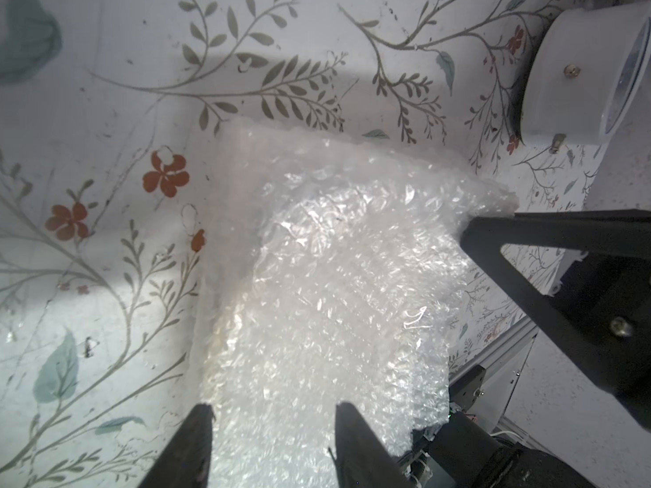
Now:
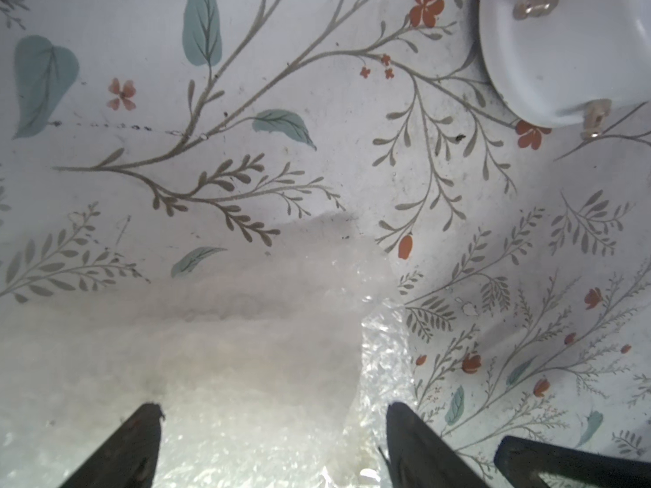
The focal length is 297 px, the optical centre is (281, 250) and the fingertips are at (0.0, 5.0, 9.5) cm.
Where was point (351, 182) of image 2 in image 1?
[453, 127]
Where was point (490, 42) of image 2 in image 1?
[534, 80]
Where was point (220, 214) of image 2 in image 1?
[398, 110]
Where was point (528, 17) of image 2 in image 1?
[567, 76]
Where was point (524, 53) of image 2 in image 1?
[549, 95]
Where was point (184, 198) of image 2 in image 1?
[388, 85]
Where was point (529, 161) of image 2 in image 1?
[505, 160]
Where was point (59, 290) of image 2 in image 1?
[292, 115]
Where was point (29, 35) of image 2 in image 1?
out of view
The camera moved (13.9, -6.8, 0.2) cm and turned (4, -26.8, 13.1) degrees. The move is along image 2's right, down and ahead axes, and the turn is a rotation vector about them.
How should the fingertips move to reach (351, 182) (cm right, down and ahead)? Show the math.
In image 1: (453, 127)
Lens distortion: small
Without the rotation = (453, 127) rotated by (-4, 26.8, -13.1) degrees = (659, 23)
Disparity in x = 659 − 351 = 308 px
Pixels from centre = 659 − 281 = 378 px
Depth = (focal length × move right − pixels from centre × move ahead) ÷ disparity = (297 × 13.9 − 378 × 0.2) ÷ 308 = (4128.3 − 75.6) ÷ 308 = 4052.7 ÷ 308 = 13.2 cm
Right of the camera = (x − centre x) × depth ÷ focal length = (351 − 281) × 13.2 ÷ 297 = 3.1 cm
Down from the camera = (y − centre y) × depth ÷ focal length = (182 − 250) × 13.2 ÷ 297 = -3.0 cm
Offset = (right, down, depth) − fingertips = (3.1, -3.0, 13.2) − (0.0, 5.0, 9.5) = (3.1, -8.0, 3.7) cm
Between the fingers? no
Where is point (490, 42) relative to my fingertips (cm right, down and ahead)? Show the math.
In image 1: (534, 80)
Lens distortion: small
Without the rotation = (534, 80) rotated by (-4, 26.8, -13.1) degrees = (828, -126)
Disparity in x = 828 − 490 = 338 px
Pixels from centre = 828 − 281 = 547 px
Depth = (focal length × move right − pixels from centre × move ahead) ÷ disparity = (297 × 13.9 − 547 × 0.2) ÷ 338 = (4128.3 − 109.4) ÷ 338 = 4018.9 ÷ 338 = 11.9 cm
Right of the camera ≈ 8.5 cm
Down from the camera ≈ -7.9 cm
Offset = (right, down, depth) − fingertips = (8.5, -7.9, 11.9) − (0.0, 5.0, 9.5) = (8.5, -12.9, 2.4) cm
Between the fingers? no
